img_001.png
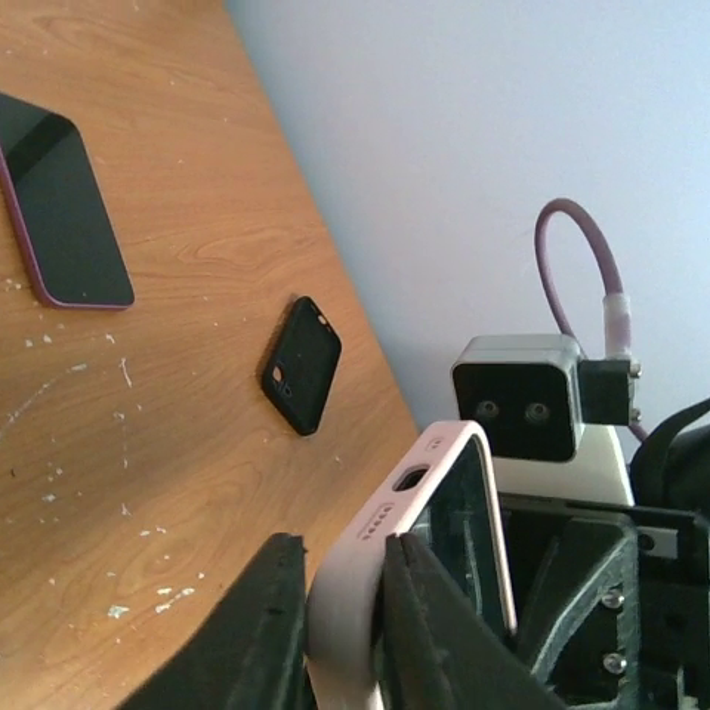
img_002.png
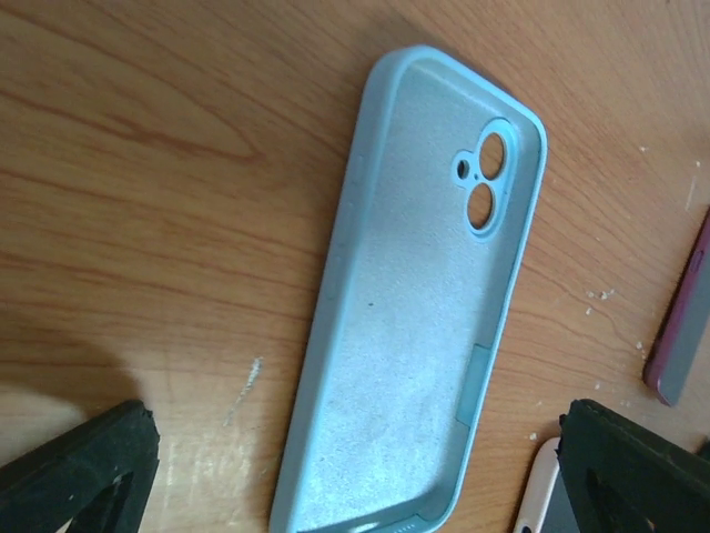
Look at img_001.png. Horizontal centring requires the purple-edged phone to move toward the right.
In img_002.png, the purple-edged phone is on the right.
